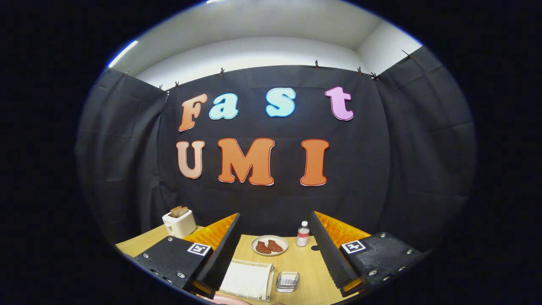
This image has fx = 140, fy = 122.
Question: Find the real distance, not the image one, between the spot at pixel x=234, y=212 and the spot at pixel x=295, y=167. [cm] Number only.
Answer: 50

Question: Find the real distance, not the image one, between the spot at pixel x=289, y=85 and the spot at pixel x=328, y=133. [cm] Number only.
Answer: 44

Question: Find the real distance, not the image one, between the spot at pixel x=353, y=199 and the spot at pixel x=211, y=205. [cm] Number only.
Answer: 91

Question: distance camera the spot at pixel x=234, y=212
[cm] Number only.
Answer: 79

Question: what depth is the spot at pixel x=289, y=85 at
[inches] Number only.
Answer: 31

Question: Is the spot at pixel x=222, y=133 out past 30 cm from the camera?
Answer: Yes.

